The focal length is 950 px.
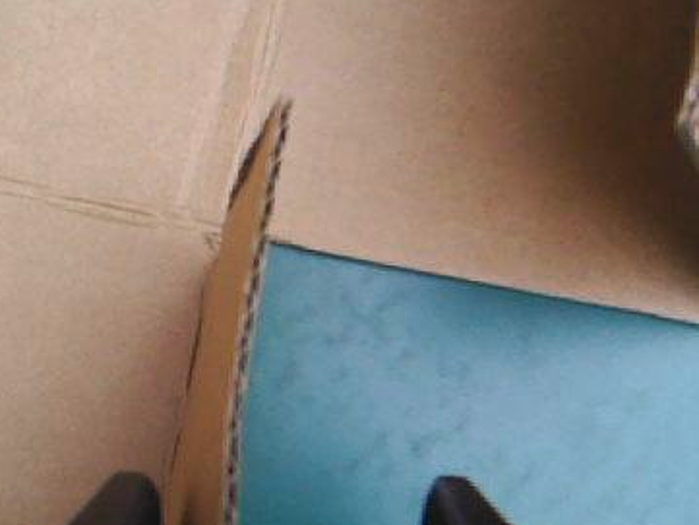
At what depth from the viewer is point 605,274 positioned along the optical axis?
0.20 metres

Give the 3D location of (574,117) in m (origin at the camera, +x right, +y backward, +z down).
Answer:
(0.046, -0.203, -0.030)

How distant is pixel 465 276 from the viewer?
193 millimetres

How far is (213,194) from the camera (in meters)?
0.19

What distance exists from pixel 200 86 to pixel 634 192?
9.1cm

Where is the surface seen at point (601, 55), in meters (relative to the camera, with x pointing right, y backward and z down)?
(0.052, -0.206, -0.043)

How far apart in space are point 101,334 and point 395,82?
79 millimetres

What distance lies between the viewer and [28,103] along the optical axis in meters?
0.19

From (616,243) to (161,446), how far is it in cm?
9.9

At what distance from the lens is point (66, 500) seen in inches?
6.92

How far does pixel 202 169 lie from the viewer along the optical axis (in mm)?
192

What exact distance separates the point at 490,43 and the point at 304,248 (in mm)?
58

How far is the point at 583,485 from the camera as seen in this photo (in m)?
0.19

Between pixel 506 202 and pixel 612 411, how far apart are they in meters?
0.05

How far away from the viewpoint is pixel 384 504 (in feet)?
0.60

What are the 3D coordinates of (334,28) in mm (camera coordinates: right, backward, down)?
(-3, -200, -48)

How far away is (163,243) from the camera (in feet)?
0.62

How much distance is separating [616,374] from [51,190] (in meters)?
0.12
